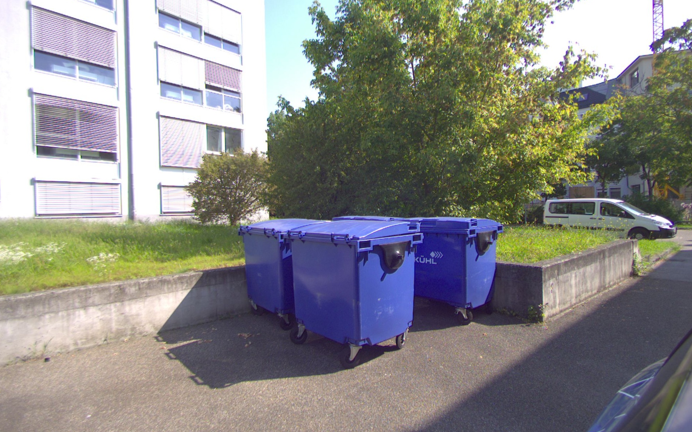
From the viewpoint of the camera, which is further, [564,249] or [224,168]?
[224,168]

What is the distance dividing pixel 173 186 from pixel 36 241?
10.9m

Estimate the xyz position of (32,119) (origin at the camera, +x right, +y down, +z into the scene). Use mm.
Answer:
(-11444, -3408, 12965)

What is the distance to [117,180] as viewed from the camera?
14820 millimetres

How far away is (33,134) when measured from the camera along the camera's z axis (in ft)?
42.4

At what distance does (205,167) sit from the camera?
44.1 feet

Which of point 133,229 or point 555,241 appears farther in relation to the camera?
point 133,229

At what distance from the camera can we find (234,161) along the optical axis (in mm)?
13739

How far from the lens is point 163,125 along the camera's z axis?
16294 mm

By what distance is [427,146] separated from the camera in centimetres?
867

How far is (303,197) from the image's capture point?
35.0 ft

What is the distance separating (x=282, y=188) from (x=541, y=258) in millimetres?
6845

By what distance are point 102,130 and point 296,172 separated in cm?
983

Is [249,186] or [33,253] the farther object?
[249,186]

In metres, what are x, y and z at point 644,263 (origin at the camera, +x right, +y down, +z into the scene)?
(6.82, 1.05, 8.35)

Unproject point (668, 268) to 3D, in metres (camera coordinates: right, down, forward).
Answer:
(7.85, 1.23, 8.91)

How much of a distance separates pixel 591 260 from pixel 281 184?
27.7 ft

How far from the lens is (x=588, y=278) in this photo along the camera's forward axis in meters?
5.93

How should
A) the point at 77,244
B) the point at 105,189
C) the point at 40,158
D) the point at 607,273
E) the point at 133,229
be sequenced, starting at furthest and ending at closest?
the point at 105,189 > the point at 40,158 > the point at 133,229 > the point at 607,273 > the point at 77,244

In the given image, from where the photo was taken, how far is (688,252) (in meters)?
11.7

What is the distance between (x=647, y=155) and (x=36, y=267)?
36848 millimetres

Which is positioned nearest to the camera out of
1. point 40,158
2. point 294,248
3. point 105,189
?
point 294,248

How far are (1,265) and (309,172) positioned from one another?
688 cm
